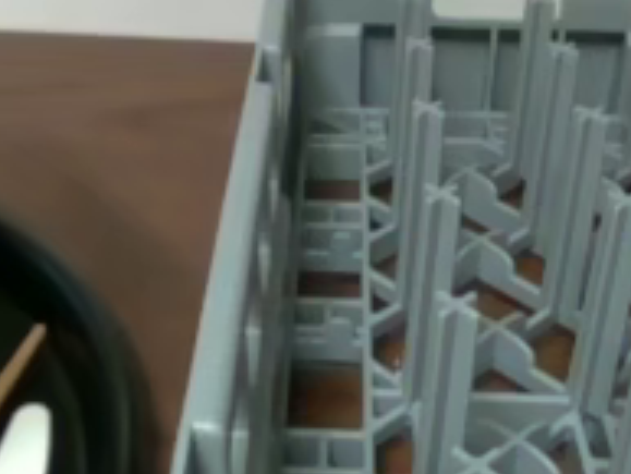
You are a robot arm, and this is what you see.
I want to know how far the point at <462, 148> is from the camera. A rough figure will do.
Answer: 0.48m
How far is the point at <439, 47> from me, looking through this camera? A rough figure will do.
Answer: 0.49m
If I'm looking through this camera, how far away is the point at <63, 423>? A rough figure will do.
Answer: 0.34m
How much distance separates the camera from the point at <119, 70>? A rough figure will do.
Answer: 0.58m
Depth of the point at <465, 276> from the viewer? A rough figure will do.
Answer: 0.41m
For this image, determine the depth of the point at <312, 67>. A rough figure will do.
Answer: 0.47m
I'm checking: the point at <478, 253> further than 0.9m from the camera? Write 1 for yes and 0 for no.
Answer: 0
